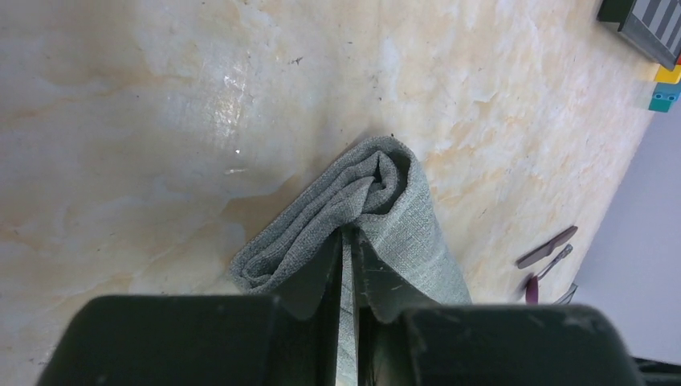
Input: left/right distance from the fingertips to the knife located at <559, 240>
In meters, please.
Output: Maybe 0.290 meters to the right.
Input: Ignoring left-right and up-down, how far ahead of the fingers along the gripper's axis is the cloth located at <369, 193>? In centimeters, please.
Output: Approximately 1.3 centimeters.
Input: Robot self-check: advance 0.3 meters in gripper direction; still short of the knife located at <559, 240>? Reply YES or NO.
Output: NO
